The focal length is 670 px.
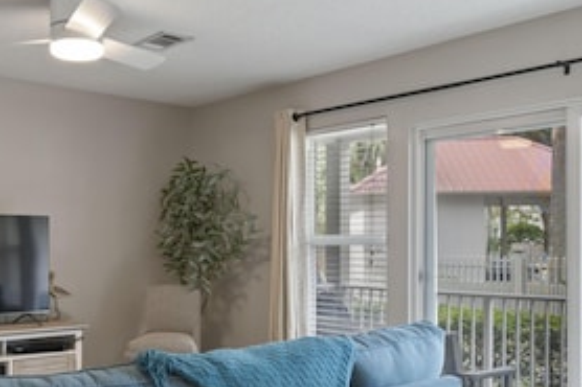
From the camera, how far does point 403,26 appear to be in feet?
12.5

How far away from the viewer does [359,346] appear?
2.50 m

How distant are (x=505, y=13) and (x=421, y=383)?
6.64 feet

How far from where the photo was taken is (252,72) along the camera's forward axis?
465cm

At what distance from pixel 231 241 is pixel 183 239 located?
37cm

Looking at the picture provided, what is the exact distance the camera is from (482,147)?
161 inches

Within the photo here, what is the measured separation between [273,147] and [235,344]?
156 cm

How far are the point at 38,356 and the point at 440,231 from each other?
2.63m

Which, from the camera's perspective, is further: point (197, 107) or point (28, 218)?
point (197, 107)

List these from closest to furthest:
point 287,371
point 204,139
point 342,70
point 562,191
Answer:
point 287,371, point 562,191, point 342,70, point 204,139

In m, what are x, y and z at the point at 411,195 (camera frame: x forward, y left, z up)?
(4.24, -0.70, -0.02)

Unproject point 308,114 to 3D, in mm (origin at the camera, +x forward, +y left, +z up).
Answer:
(4789, -97, 543)

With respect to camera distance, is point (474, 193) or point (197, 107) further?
point (197, 107)

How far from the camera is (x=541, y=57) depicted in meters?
3.76

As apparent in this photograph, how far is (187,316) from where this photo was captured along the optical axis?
16.2 ft

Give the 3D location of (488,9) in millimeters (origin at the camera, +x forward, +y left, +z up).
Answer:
(3606, -946, 900)

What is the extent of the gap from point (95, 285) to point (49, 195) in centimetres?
78

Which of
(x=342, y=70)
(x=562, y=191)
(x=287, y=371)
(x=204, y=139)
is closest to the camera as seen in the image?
(x=287, y=371)

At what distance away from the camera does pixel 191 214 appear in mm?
5057

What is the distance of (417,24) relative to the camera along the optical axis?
3.78 meters

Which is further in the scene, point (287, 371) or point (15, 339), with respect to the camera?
point (15, 339)

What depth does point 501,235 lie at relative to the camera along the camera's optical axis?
3990 millimetres

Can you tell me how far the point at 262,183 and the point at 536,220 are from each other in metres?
1.98
